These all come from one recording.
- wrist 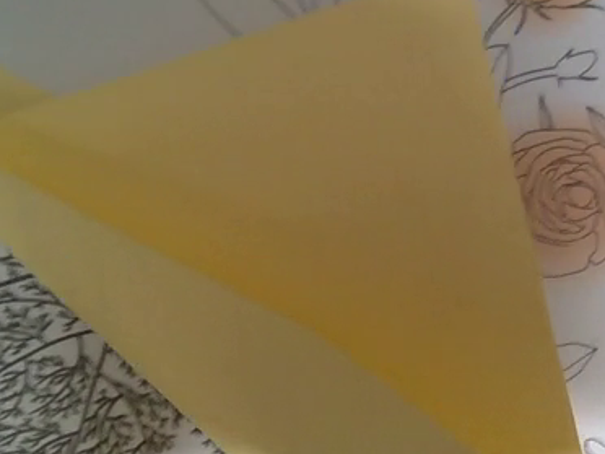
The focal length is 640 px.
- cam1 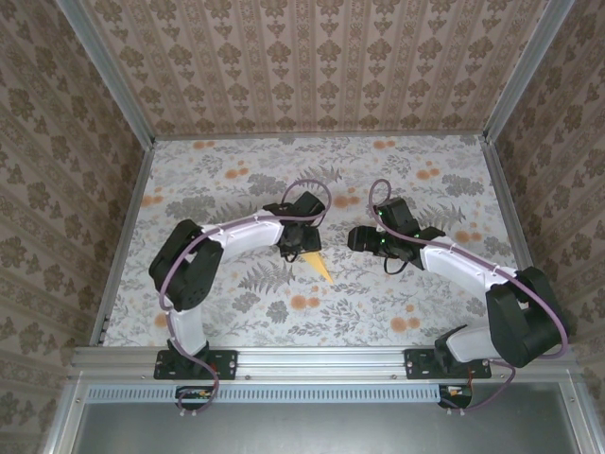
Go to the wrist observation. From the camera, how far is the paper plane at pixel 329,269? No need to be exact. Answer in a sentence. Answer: The photo places the paper plane at pixel 329,269 at a depth of 11 cm.
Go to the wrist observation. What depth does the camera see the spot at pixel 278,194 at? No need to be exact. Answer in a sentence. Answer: The scene depth at the spot at pixel 278,194 is 10 cm.
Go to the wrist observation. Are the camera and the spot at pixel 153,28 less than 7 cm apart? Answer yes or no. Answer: No.
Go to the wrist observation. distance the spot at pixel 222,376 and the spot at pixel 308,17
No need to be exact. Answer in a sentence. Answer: The estimated distance from the spot at pixel 308,17 to the spot at pixel 222,376 is 6 cm.
